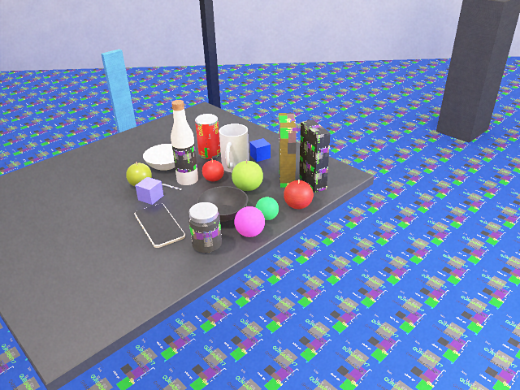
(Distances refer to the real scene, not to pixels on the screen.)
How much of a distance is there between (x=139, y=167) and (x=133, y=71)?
360.2cm

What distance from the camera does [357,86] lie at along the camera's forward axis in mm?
4088

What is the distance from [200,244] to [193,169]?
0.305 meters

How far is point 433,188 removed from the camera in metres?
2.737

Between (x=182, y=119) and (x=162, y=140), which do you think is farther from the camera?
(x=162, y=140)

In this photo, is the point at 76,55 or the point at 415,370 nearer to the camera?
the point at 415,370

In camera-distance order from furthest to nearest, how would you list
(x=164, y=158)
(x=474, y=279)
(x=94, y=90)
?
1. (x=94, y=90)
2. (x=474, y=279)
3. (x=164, y=158)

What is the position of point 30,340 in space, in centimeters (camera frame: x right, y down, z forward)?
(-42.4, 26.9, 87.0)

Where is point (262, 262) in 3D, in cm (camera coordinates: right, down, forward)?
(1.4, 32.1, 225.4)

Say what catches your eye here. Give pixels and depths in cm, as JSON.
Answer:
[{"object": "ball", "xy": [249, 222], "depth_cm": 106.0}, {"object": "bowl", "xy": [160, 157], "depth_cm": 141.5}]

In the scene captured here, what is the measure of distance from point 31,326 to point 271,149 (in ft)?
2.714

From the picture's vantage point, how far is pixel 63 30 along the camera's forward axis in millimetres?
4451

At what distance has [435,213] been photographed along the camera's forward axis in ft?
8.338

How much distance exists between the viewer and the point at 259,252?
1.076 metres

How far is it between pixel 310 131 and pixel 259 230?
0.964 ft

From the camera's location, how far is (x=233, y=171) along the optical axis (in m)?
1.241

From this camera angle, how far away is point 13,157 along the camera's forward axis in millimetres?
3183

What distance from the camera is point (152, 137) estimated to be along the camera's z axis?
5.066 feet
